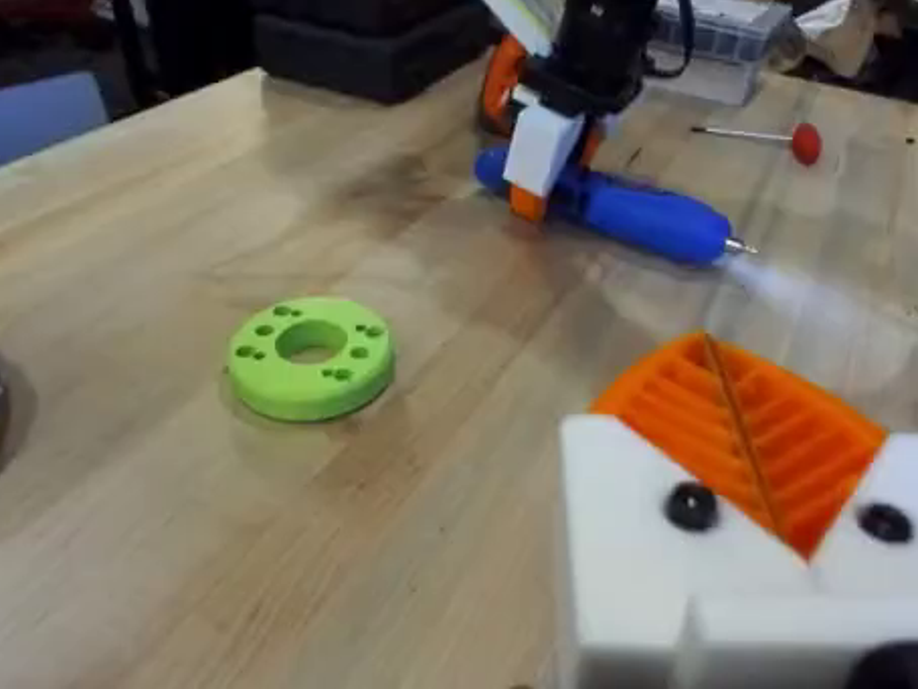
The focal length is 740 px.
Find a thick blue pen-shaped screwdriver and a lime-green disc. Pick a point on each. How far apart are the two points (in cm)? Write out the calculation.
Thick blue pen-shaped screwdriver: pixel (658, 221), depth: about 51.9 cm
Lime-green disc: pixel (294, 388), depth: about 37.7 cm
Offset in the image plane: about 23.7 cm
Depth offset = 51.9 - 37.7 = 14.2 cm
Straight-line distance = sqrt(offset in the image plane^2 + depth offset^2) = sqrt(23.7^2 + 14.2^2) = 27.6 cm
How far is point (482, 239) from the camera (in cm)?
54.5
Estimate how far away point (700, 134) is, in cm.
74.1
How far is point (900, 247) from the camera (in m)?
0.585
